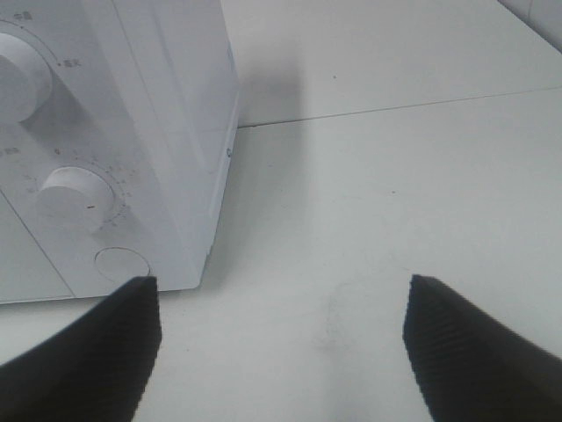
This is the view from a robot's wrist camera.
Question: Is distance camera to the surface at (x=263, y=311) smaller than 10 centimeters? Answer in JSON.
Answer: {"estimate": false}

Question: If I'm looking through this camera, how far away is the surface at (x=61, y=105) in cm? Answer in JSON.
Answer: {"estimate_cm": 21.6}

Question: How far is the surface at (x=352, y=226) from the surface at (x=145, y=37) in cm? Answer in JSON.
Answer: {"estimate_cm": 20.9}

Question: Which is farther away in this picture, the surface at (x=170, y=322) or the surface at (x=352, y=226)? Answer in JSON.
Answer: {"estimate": "surface at (x=352, y=226)"}

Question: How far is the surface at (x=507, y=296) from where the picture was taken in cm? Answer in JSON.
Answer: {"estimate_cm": 28.7}

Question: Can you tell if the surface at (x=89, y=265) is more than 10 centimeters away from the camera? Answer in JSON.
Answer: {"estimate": true}

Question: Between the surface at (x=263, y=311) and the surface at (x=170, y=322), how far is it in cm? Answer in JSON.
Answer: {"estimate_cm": 6.5}

